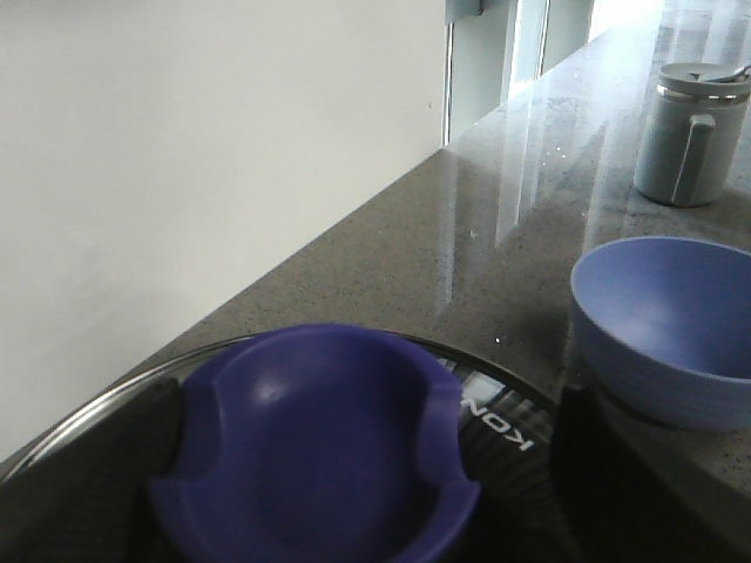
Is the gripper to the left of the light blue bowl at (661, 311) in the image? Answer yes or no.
Yes

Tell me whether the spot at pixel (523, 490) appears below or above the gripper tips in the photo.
The spot at pixel (523, 490) appears below the gripper tips in the photo.

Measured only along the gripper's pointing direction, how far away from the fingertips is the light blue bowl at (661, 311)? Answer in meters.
Only counting the approach direction, the light blue bowl at (661, 311) is forward of the fingertip plane by 0.269 meters.

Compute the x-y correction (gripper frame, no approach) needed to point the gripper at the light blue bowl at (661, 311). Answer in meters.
The in-plane displacement from the gripper axis to the light blue bowl at (661, 311) amounts to 0.203 meters to the right and 0.106 meters down.

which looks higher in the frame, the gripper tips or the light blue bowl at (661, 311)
The light blue bowl at (661, 311) is higher in the frame.

